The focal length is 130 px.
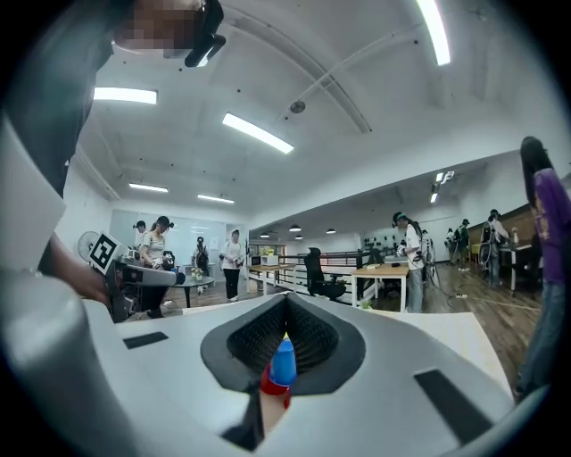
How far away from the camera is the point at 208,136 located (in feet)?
8.41

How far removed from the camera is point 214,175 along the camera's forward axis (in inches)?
162.90

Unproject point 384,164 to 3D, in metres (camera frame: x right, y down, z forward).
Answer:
(1.782, -1.161, 2.013)

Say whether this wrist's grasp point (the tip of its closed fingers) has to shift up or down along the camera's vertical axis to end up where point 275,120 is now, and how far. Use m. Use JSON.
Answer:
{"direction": "up", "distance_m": 2.272}

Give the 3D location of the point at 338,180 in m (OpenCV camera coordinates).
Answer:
(1.150, -1.048, 2.772)

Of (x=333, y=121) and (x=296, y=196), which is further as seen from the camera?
(x=296, y=196)

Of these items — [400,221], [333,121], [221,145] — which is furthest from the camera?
[221,145]

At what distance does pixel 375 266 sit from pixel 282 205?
312.4cm

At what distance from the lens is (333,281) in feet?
7.65

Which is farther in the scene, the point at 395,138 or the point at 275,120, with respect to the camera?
the point at 275,120

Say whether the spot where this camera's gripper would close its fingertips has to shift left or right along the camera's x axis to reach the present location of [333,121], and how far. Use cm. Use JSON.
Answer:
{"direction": "right", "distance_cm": 97.6}

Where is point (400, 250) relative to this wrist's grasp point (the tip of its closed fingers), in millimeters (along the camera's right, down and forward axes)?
(1686, 271, 1528)

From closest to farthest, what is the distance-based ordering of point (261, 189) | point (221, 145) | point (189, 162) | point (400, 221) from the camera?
point (400, 221), point (221, 145), point (189, 162), point (261, 189)

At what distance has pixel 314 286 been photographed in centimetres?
208.7

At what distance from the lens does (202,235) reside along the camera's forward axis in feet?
15.18

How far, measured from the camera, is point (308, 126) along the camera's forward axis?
2.47 meters

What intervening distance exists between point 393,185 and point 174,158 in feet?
17.74

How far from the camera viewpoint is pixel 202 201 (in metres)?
4.76

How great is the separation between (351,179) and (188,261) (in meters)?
5.54

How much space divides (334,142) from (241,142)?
2271mm

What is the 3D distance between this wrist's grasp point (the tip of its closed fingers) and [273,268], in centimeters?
299.2

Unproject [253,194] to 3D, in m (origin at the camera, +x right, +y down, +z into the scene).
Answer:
(-1.434, -1.516, 5.789)

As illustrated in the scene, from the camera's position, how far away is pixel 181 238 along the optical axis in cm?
414.1

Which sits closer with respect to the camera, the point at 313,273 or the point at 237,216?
the point at 313,273

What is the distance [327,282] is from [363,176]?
2.09 m

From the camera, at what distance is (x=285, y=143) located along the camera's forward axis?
2.02 metres

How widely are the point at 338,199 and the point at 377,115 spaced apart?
1.90 meters
